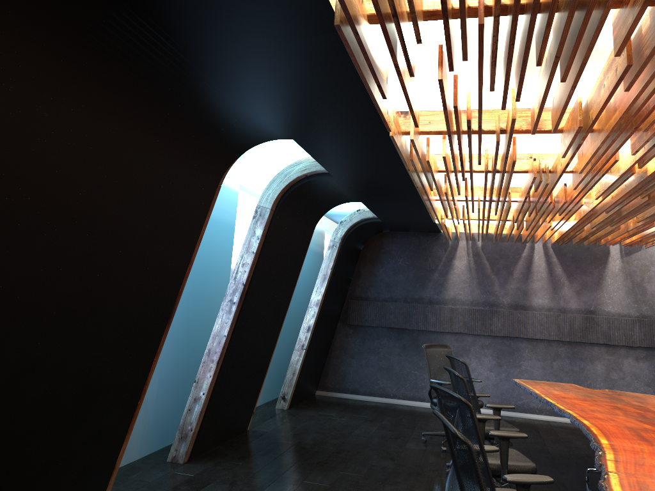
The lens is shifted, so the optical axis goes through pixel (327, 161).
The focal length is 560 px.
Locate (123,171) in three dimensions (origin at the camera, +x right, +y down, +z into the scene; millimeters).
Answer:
(-1328, 67, 3646)

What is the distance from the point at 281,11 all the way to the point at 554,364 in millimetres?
8952

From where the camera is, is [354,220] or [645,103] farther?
[354,220]

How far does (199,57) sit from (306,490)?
4139 millimetres

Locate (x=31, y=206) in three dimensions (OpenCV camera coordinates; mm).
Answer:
(-1591, 241, 3018)

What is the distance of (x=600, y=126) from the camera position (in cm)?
397

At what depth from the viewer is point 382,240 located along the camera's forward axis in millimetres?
10750

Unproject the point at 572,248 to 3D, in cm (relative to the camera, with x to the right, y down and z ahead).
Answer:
(431, 153, 988)

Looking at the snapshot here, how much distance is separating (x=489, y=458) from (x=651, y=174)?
8.75ft

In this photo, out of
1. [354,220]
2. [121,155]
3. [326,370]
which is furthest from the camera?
[326,370]

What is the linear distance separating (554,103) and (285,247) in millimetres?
4002

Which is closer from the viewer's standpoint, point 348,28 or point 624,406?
point 348,28

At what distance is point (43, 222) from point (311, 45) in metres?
1.78

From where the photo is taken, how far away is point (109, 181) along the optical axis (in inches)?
140

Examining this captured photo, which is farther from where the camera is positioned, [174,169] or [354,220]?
[354,220]

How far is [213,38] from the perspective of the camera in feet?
9.87

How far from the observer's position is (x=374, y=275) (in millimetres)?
10619

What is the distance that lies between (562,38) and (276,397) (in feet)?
28.9

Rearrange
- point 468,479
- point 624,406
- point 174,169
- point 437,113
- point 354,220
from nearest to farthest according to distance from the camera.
point 468,479 < point 174,169 < point 437,113 < point 624,406 < point 354,220

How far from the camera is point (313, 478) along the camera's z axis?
5.52 m

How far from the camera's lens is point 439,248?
10446 millimetres

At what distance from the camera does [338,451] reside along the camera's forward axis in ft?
21.6

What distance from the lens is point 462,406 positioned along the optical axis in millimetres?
3372
